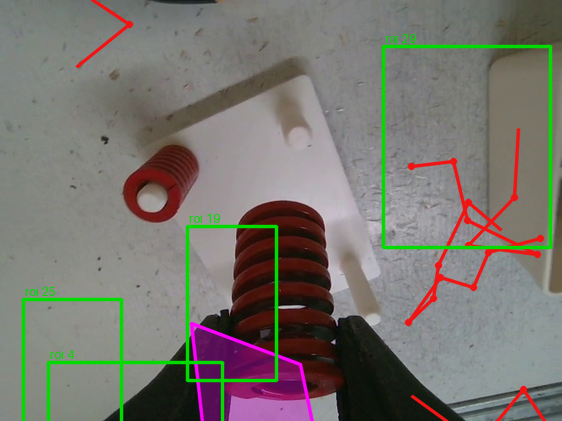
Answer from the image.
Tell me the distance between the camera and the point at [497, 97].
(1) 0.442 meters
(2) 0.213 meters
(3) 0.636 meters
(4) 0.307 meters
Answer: (2)
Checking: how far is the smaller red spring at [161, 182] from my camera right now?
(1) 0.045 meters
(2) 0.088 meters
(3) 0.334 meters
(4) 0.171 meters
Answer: (4)
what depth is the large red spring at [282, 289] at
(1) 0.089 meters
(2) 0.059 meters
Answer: (1)
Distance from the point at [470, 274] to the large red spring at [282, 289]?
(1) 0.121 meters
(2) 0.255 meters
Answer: (2)
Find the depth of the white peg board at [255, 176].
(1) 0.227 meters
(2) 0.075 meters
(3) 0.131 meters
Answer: (1)
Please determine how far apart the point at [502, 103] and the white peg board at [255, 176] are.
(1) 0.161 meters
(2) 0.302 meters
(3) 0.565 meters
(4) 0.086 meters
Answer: (1)
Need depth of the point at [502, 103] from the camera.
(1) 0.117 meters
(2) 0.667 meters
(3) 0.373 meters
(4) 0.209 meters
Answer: (4)
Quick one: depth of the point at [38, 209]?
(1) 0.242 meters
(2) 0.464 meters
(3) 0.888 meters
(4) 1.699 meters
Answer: (1)
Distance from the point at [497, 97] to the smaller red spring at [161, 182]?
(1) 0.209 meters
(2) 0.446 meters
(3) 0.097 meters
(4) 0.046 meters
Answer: (1)
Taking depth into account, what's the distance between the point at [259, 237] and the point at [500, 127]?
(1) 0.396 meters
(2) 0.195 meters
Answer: (2)
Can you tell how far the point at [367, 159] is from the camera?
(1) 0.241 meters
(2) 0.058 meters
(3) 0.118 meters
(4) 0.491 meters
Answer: (1)
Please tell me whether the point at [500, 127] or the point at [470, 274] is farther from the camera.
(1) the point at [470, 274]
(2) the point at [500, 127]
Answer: (1)
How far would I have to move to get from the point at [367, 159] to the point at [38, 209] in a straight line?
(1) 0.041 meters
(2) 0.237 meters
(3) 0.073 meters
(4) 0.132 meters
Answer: (2)
